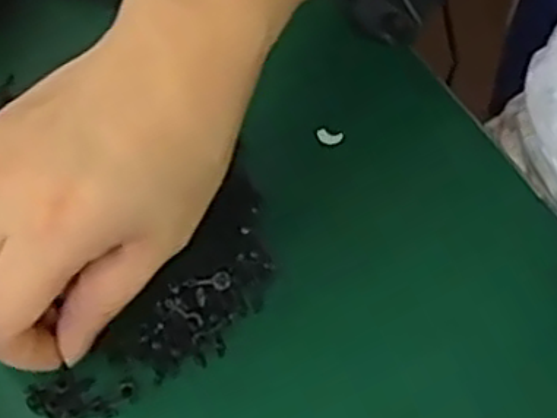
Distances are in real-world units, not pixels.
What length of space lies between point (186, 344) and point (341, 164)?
98 mm

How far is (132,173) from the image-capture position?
27.3 cm

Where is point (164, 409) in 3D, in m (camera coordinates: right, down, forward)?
(-0.039, 0.069, 0.314)

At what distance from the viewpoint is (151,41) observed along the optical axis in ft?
0.92

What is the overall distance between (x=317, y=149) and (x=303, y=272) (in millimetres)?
58

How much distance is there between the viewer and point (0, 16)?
0.41 m

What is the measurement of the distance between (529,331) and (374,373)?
5.7 centimetres

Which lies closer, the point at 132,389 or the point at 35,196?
the point at 35,196

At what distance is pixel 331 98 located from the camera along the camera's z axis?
38.2 cm

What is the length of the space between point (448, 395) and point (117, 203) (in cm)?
13.5

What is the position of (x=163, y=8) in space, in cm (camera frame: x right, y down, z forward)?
(-3.6, -6.3, 28.5)

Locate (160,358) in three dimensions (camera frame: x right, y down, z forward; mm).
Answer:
(-42, 53, 321)

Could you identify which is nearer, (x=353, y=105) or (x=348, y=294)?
(x=348, y=294)

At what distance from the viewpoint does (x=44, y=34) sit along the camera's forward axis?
1.322 ft

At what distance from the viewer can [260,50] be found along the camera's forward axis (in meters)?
0.29

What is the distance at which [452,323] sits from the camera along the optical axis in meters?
0.33

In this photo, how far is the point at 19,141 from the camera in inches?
10.98

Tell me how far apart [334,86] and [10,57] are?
5.62 inches

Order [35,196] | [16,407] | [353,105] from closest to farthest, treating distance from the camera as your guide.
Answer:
[35,196] < [16,407] < [353,105]

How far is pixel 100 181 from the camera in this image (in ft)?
0.88

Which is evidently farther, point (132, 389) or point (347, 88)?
point (347, 88)

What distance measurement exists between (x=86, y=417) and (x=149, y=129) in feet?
0.34

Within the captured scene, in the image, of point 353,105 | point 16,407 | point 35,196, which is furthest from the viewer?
point 353,105
